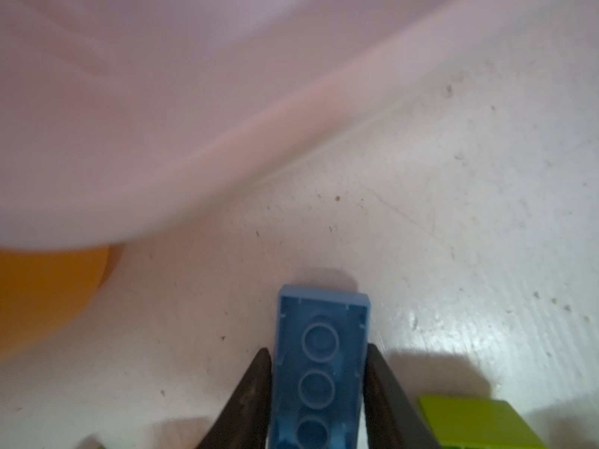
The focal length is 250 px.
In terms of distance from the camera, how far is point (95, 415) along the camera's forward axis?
0.385 ft

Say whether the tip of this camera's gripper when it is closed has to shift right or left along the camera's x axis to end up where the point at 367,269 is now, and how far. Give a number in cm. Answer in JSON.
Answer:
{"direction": "right", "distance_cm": 2.2}

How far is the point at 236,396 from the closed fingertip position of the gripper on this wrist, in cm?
3.2

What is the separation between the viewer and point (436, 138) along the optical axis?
0.286ft

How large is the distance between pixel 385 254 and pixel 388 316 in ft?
0.074

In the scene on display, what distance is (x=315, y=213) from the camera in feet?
0.317

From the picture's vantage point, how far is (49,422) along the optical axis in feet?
0.397

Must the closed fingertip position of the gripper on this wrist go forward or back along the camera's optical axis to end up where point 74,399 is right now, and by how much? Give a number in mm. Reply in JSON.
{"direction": "forward", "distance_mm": 24}

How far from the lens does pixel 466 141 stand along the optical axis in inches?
3.37

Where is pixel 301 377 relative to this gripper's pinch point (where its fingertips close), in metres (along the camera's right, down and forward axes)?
(-0.004, -0.001, -0.009)

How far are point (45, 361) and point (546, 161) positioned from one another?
0.216 metres

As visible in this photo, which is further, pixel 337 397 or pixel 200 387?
pixel 200 387

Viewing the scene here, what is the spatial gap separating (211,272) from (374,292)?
66 millimetres

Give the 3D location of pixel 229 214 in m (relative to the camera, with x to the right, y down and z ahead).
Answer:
(-0.027, -0.004, 0.102)

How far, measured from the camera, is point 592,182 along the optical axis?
0.081 metres

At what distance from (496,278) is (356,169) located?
0.207ft

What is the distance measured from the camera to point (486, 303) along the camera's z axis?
89 mm

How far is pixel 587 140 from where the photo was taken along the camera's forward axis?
0.080m

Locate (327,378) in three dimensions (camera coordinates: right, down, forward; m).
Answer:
(0.010, 0.048, 0.084)

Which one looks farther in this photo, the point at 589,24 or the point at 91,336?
the point at 91,336

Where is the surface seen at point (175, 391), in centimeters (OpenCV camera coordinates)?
(-5.2, 6.6, 11.1)

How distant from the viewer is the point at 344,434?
0.085 metres

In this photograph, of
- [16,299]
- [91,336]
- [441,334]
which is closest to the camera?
[16,299]

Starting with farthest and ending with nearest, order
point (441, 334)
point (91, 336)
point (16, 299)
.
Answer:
point (91, 336)
point (441, 334)
point (16, 299)

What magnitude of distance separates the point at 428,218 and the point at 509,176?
0.030 meters

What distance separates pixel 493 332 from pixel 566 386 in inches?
1.24
